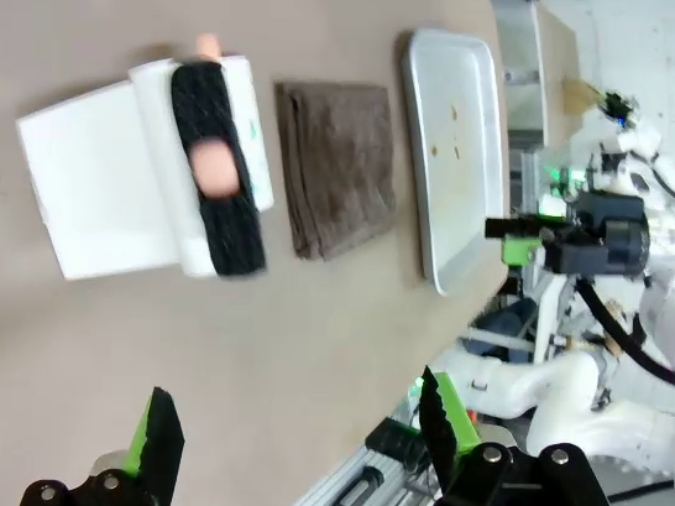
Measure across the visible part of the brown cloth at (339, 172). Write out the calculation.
Actual size ≈ 16.5 cm
Endpoints: (330, 84), (348, 248)
Apparent size = √((348 − 330)² + (248 − 84)²) = 165 px
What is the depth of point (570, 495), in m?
0.08
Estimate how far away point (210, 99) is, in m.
0.14
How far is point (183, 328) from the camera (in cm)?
33.3
